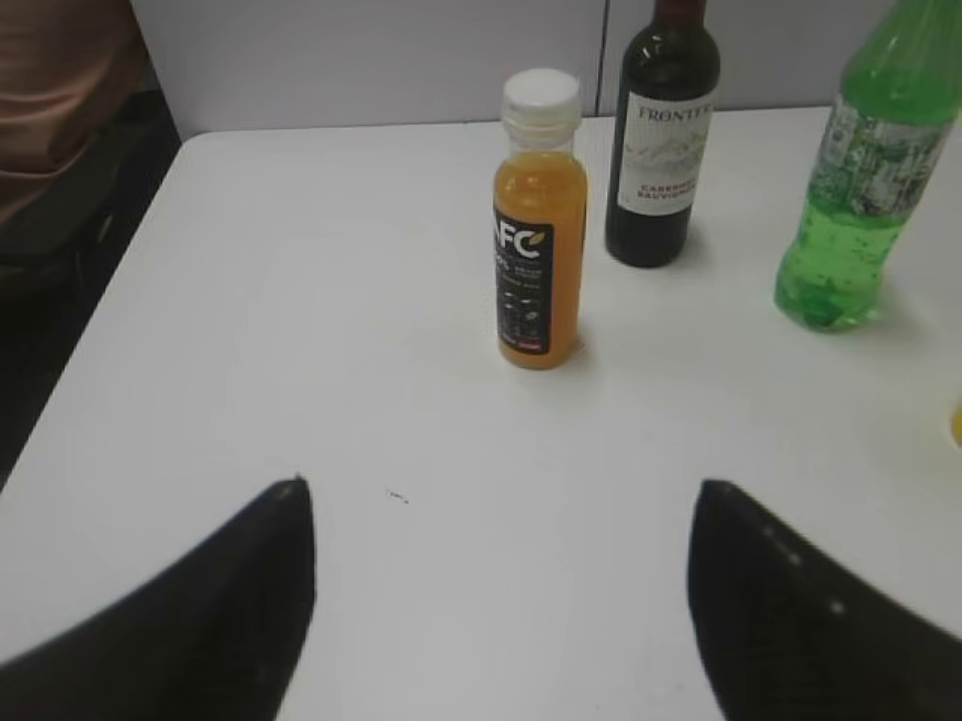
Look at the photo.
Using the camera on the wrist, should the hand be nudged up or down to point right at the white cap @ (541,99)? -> up
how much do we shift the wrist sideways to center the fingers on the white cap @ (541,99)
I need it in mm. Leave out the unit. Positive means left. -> -23
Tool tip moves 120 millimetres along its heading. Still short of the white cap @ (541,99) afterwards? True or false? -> True
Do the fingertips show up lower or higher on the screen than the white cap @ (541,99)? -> Lower
